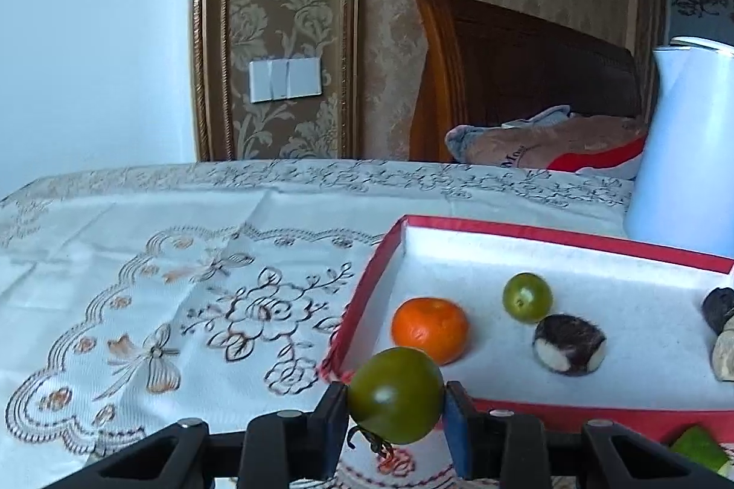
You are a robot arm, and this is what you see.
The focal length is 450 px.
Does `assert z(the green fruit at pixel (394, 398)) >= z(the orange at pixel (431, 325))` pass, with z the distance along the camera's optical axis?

no

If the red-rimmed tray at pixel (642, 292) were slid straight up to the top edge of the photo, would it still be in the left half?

no

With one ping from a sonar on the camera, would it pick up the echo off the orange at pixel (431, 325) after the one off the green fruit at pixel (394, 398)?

yes

